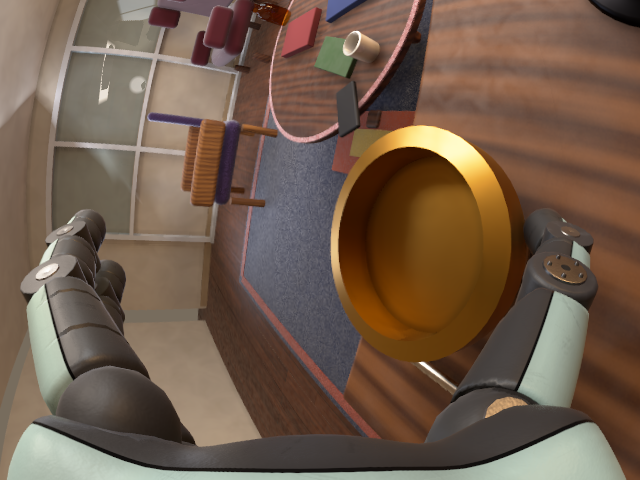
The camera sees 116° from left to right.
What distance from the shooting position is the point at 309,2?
124.9 centimetres

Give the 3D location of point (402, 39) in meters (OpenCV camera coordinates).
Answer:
(0.241, -0.584, 0.769)

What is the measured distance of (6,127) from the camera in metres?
1.87

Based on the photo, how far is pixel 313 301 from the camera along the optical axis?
1.93 meters

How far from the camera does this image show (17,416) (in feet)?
5.71

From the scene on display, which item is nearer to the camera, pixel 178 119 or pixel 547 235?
pixel 547 235

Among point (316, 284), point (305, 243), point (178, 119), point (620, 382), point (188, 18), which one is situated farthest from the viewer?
point (188, 18)

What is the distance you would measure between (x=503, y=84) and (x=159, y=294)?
184.61 inches

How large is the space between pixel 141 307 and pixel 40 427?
4.81 metres

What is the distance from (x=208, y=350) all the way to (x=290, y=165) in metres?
2.97

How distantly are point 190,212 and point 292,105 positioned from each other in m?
3.15

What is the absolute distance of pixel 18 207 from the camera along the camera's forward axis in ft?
8.16

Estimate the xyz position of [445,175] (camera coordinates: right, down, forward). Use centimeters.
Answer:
(8.1, -4.2, 19.0)

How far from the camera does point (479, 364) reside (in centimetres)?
6.3

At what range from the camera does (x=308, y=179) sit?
6.651 ft

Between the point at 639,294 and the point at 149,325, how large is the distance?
16.339ft

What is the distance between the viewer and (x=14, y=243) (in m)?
2.41

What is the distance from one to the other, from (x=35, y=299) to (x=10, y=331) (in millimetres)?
4011

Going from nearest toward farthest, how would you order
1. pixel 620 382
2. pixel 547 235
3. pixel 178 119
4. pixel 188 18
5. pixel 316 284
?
pixel 547 235, pixel 620 382, pixel 316 284, pixel 178 119, pixel 188 18

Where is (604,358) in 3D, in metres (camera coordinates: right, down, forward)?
(0.204, 0.085, 0.149)

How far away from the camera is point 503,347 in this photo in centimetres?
6.2

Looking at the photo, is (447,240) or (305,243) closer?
(447,240)

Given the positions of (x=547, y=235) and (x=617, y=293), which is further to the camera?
(x=617, y=293)
